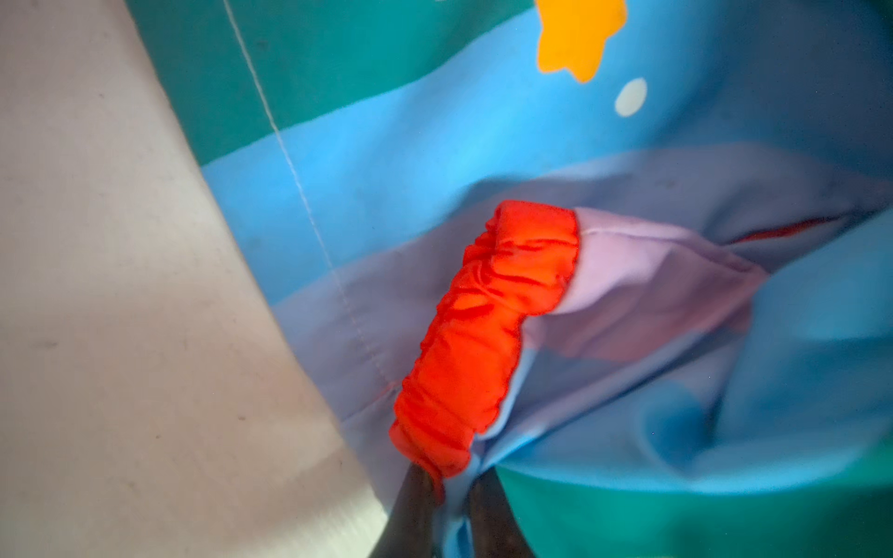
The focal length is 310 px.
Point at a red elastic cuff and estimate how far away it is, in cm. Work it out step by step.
Location: (483, 328)
Opposite edges: (413, 461), (550, 205)
Apparent size = sqrt((550 - 413)^2 + (461 - 205)^2) = 290 px
True size ≈ 7.0 cm
Distance from the camera = focal length * true size / apparent size = 310 * 7.0 / 290 = 7.5 cm
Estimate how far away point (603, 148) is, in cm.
9.0
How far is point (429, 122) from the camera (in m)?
0.078
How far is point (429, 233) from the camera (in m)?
0.087
